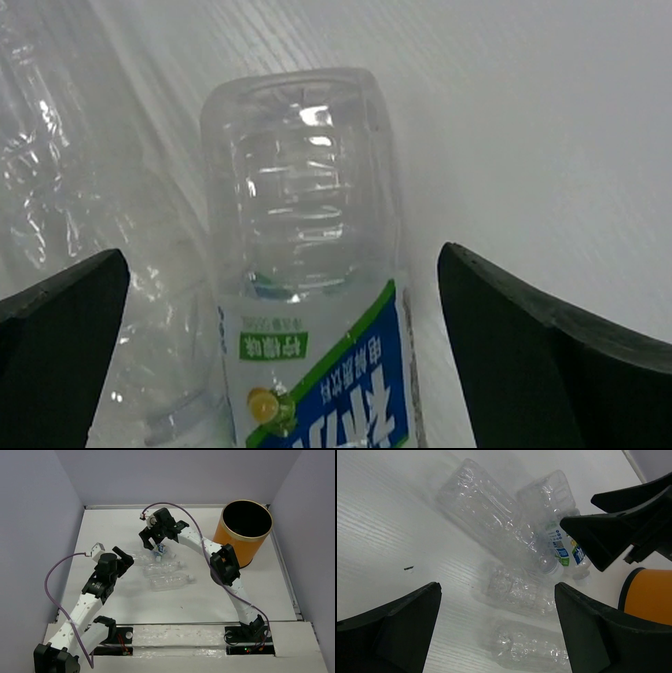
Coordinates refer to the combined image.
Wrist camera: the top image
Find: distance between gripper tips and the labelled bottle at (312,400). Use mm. 50 millimetres
